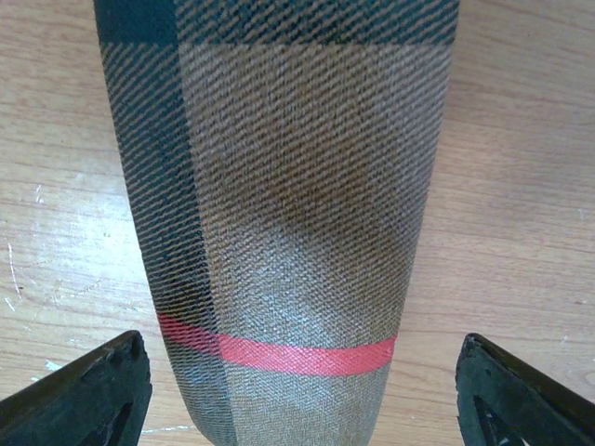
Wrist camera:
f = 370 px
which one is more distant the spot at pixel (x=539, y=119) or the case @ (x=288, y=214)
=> spot at pixel (x=539, y=119)
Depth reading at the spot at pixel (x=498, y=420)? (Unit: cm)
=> 7.8
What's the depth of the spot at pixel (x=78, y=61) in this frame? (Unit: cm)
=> 8.4
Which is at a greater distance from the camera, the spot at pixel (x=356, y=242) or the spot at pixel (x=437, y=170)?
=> spot at pixel (x=437, y=170)
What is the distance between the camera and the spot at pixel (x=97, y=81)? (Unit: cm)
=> 8.7
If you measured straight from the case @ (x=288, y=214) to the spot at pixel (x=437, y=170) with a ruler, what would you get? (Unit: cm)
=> 5.7
